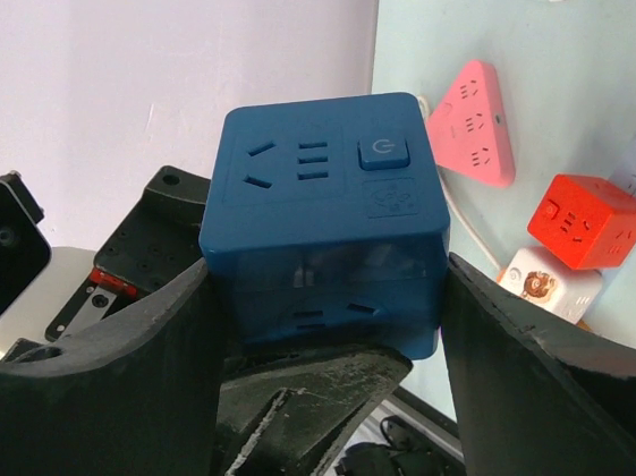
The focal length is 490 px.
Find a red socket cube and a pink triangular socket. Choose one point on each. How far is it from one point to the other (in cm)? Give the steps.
Red socket cube: pixel (592, 220), depth ≈ 37.4 cm
Pink triangular socket: pixel (468, 119), depth ≈ 56.5 cm
Difference in the image plane ≈ 12.0 cm
Depth difference = 56.5 - 37.4 = 19.1 cm
Total distance = √(difference in the image plane² + depth difference²) = √(12.0² + 19.1²) = 22.6 cm
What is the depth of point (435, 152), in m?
0.600
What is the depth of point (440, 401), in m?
0.631
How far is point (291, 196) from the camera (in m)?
0.121
